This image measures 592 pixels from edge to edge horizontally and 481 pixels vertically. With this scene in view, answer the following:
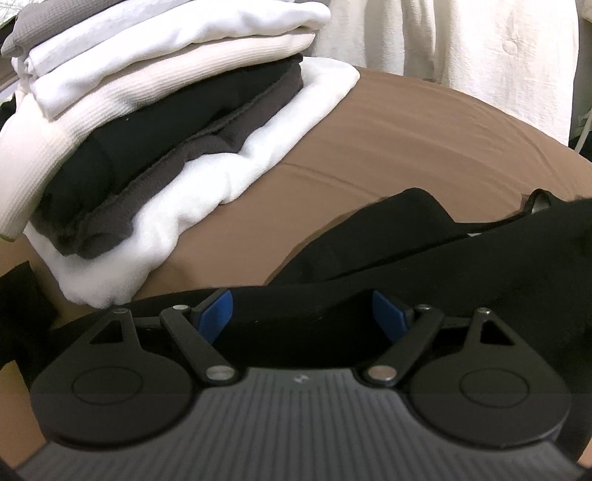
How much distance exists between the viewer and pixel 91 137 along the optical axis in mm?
136

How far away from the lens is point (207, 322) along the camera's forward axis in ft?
0.353

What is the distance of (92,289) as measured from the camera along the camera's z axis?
165mm

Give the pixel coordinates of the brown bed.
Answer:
[389, 147]

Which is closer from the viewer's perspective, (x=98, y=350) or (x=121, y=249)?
(x=98, y=350)

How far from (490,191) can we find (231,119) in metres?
0.283

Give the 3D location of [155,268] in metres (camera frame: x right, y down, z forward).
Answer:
(-0.117, 0.019, 0.201)

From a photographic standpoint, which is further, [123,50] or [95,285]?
[95,285]

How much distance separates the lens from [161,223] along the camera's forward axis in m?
0.201

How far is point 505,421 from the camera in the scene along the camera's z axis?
0.038 metres

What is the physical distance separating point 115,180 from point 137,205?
33 mm

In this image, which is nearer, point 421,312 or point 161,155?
point 421,312

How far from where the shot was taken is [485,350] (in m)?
0.064

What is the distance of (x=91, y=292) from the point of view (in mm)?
164

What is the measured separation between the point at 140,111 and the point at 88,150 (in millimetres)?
50

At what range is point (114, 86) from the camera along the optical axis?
0.134m

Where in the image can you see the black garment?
(462, 266)

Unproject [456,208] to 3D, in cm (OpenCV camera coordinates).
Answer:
(15.1, -3.4, 23.4)

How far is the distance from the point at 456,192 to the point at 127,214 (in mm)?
299
